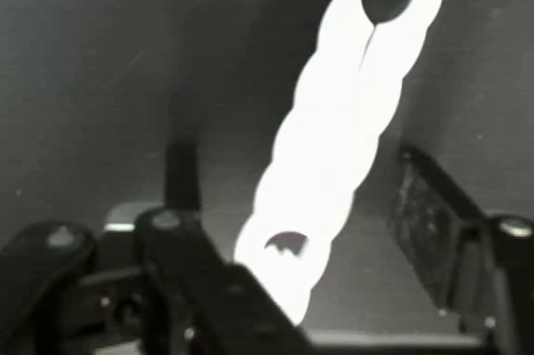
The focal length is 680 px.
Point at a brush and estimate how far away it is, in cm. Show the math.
Location: (329, 138)
Opposite edges: (292, 106), (378, 142)
Size in pixels = sqrt((378 - 292)^2 + (142 - 106)^2) = 93 px
Real size: about 2.3 cm
Depth = focal length * real size / size in pixels = 680 * 2.3 / 93 = 16.8 cm
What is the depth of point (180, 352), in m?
0.10
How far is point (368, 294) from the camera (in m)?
0.19
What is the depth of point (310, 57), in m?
0.16
